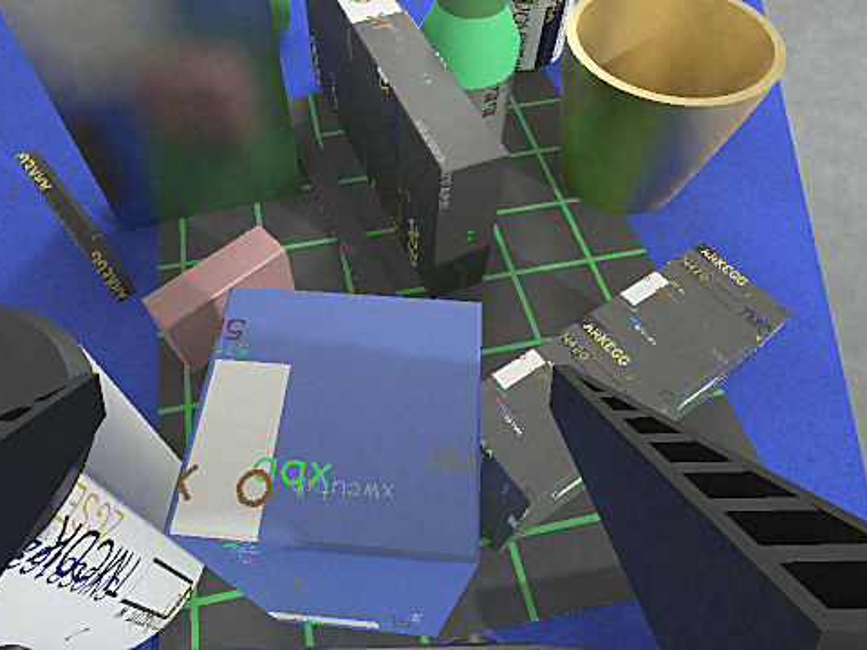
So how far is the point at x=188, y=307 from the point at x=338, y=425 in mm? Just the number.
141
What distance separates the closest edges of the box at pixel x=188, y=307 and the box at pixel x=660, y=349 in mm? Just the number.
100
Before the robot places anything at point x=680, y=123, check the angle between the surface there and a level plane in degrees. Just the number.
83
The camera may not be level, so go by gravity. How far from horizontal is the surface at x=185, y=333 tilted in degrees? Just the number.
90
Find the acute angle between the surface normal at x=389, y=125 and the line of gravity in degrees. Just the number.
90
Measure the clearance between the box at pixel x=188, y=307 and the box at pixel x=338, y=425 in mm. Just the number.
66
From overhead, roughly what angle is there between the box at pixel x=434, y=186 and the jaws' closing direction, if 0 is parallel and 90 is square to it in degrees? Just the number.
70
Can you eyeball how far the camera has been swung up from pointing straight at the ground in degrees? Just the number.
32
